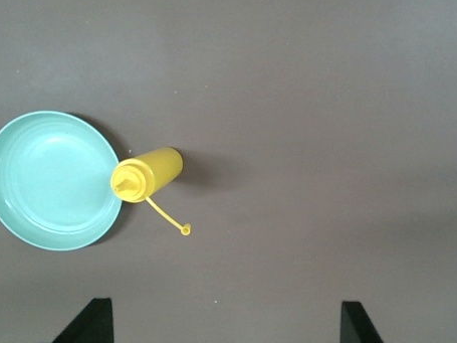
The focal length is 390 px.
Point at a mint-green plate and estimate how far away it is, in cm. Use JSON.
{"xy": [50, 163], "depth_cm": 55.4}
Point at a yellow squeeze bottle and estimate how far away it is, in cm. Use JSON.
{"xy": [140, 176], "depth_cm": 40.1}
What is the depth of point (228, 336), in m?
0.592
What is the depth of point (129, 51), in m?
0.526
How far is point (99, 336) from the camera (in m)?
0.138
